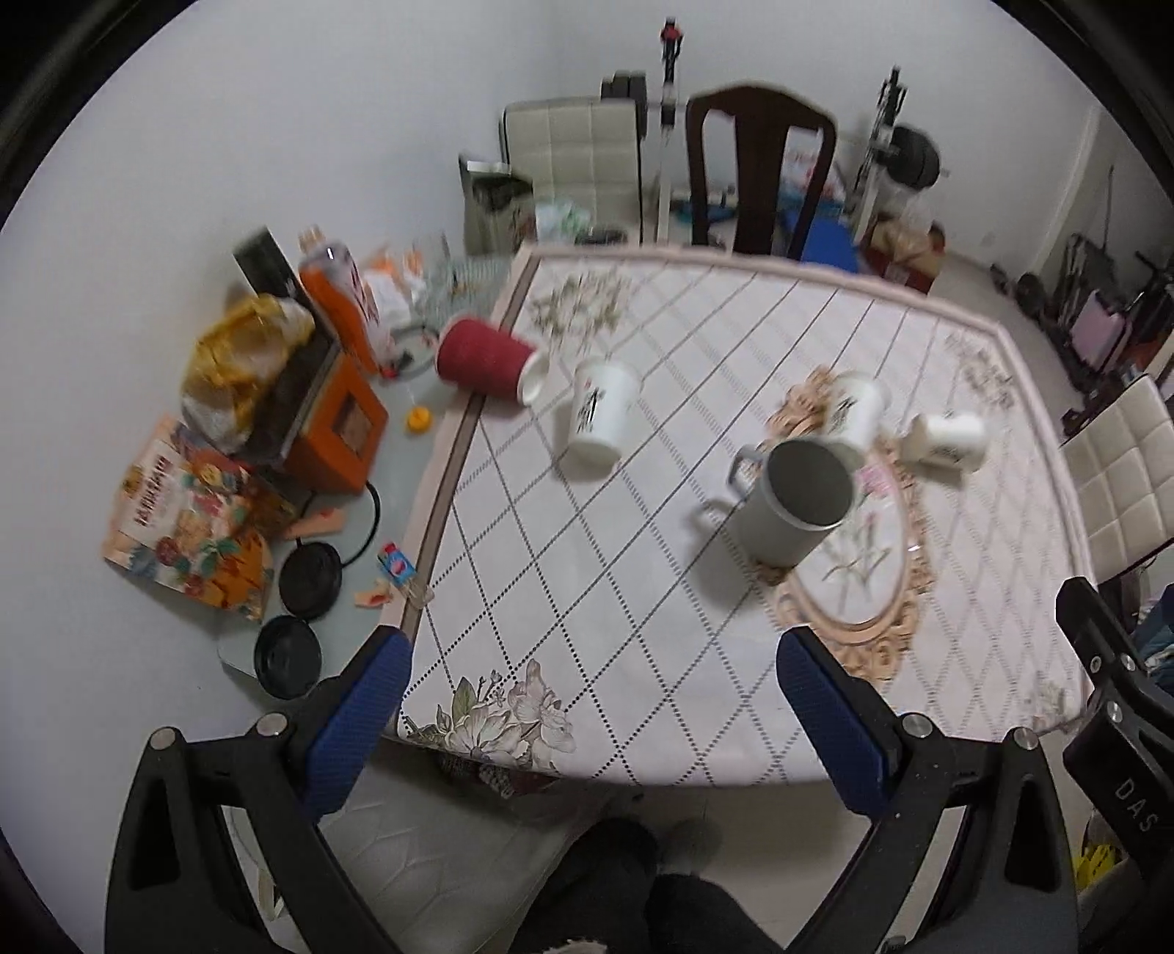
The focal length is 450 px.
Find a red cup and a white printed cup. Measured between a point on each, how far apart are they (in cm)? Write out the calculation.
Red cup: pixel (483, 359), depth: about 46.4 cm
White printed cup: pixel (605, 382), depth: about 43.5 cm
Gap across the image: about 13.7 cm
Depth gap = 46.4 - 43.5 = 2.9 cm
Distance = sqrt(gap across the image^2 + depth gap^2) = sqrt(13.7^2 + 2.9^2) = 14.0 cm
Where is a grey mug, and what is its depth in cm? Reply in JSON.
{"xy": [800, 494], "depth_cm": 37.5}
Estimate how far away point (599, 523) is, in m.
0.438
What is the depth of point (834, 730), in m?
0.076
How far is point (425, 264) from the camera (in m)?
0.635
